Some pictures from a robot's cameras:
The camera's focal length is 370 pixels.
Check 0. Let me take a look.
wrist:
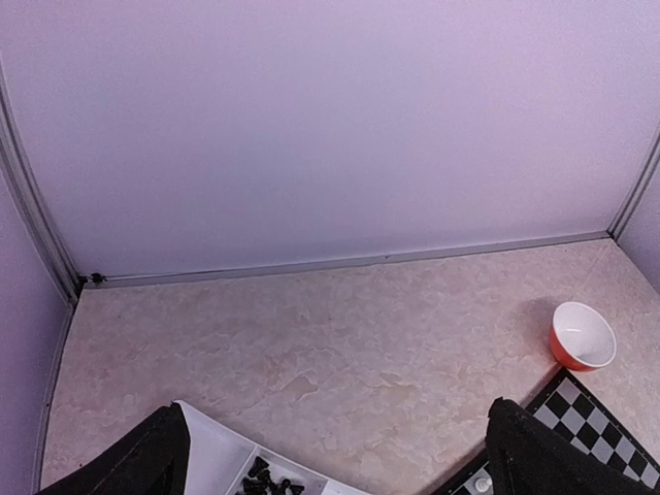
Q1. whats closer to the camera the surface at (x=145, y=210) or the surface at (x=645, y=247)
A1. surface at (x=145, y=210)

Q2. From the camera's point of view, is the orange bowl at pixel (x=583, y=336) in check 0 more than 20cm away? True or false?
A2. True

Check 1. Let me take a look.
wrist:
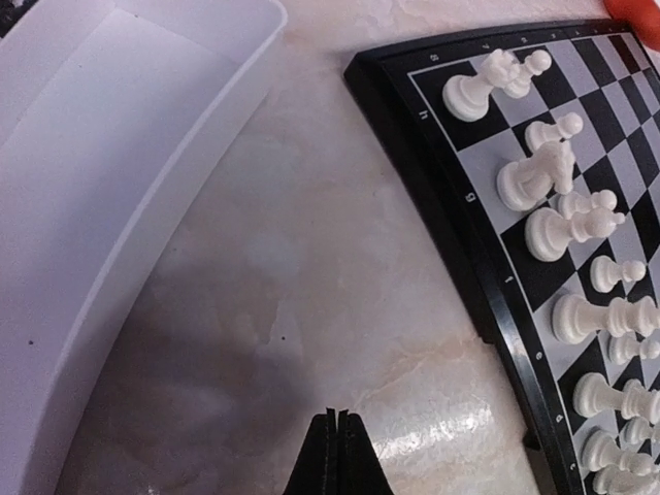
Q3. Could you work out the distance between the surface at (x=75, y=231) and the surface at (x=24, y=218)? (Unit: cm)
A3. 2.2

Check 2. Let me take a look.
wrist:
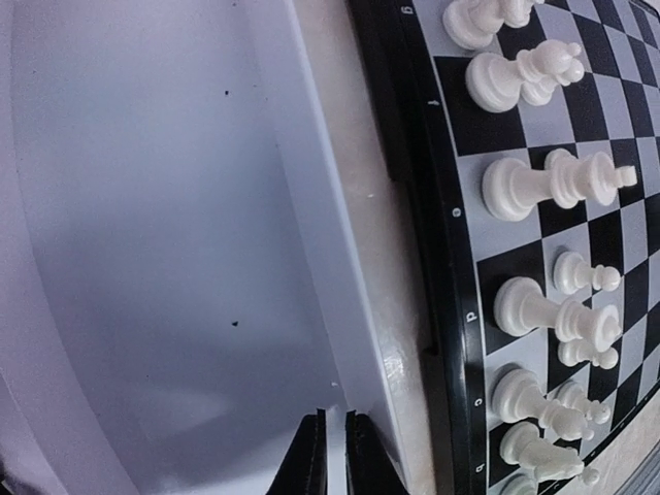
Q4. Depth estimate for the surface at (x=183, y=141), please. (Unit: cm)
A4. 9.1

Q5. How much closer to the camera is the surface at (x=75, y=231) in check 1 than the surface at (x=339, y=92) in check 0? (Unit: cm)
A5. 32.1

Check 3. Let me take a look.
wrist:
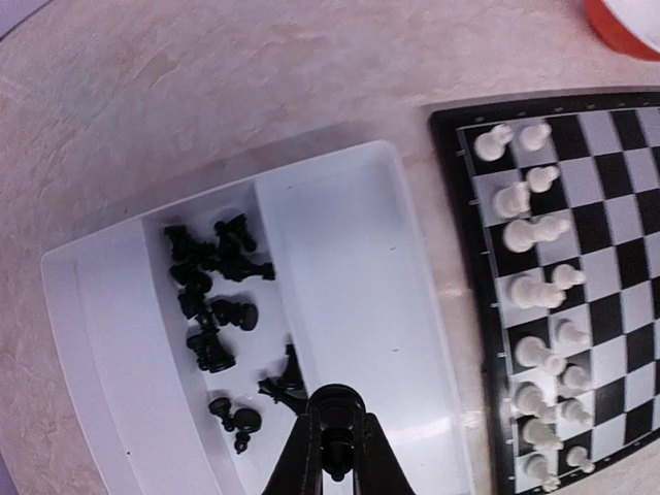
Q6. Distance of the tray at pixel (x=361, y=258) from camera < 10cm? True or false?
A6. False

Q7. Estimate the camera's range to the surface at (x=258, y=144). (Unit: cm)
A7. 23.9

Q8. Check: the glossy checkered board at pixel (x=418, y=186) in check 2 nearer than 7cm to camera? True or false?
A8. False

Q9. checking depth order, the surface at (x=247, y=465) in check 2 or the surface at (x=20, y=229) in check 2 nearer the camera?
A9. surface at (x=20, y=229) in check 2

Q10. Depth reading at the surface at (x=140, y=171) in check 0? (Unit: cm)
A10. 42.3

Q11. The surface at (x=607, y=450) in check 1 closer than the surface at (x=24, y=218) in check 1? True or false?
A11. False

